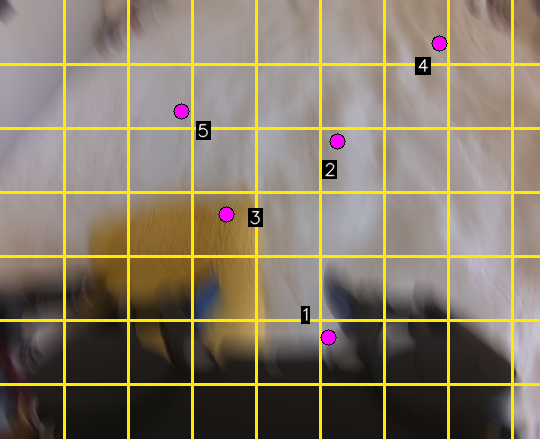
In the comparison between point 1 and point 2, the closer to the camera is point 1.
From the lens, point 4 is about fourteen inches away.
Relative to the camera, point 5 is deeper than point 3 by five inches.
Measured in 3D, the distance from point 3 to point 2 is six inches.
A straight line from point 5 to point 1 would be fourteen inches long.
